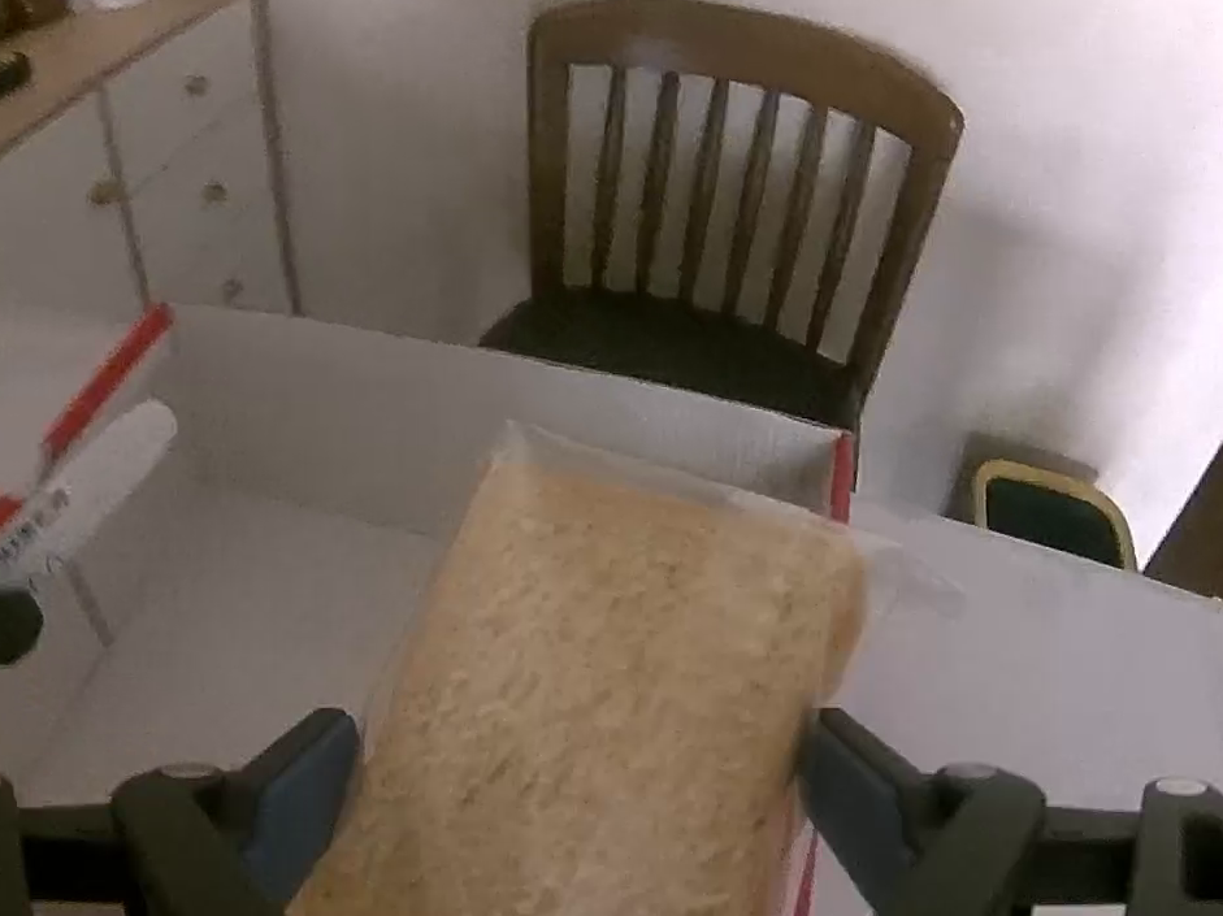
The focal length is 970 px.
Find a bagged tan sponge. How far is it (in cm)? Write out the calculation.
Location: (572, 811)
Opposite edges: (392, 688), (793, 802)
Size in the image = √((793 − 392)² + (802 − 688)²) = 417 px
True size ≈ 6.2 cm
Distance from the camera = focal length × true size / size in the image = 970 × 6.2 / 417 = 14.4 cm
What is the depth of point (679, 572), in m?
0.154
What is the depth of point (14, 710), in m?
0.318
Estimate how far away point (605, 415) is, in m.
0.355
